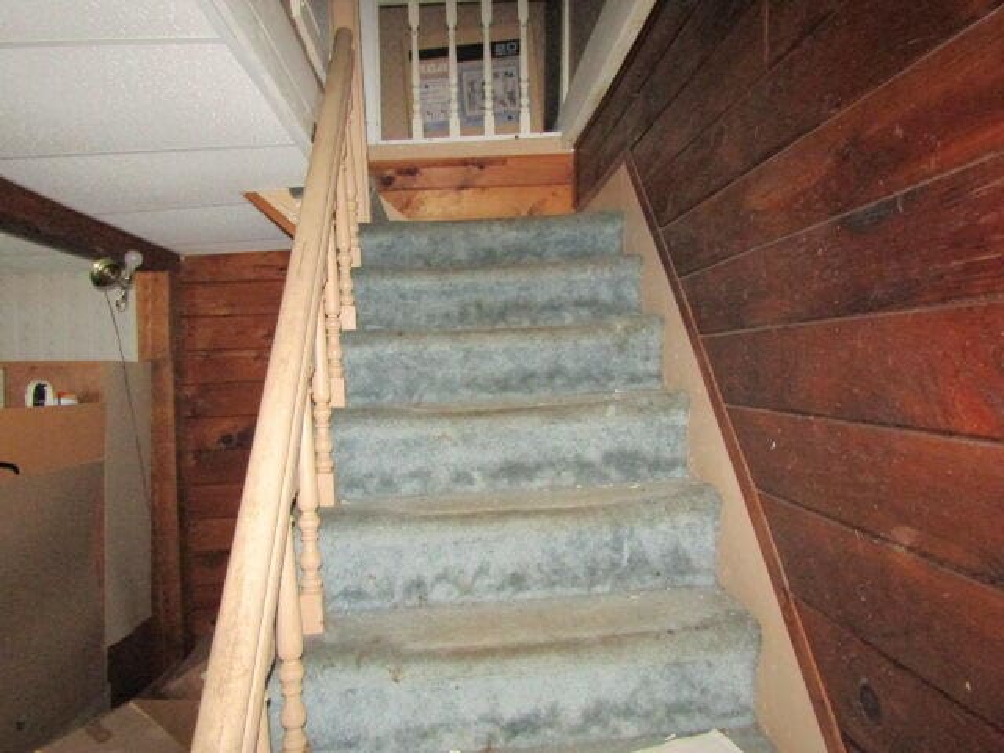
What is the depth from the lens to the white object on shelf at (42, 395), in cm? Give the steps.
Opposite edges: (24, 397), (60, 397)
True size parallel to the image plane ≈ 14.1 cm
Size in the image = 60 - 24 = 36 px
Focal length ≈ 530 px
Depth = focal length × true size / size in the image = 530 × 14.1 / 36 = 207.6 cm
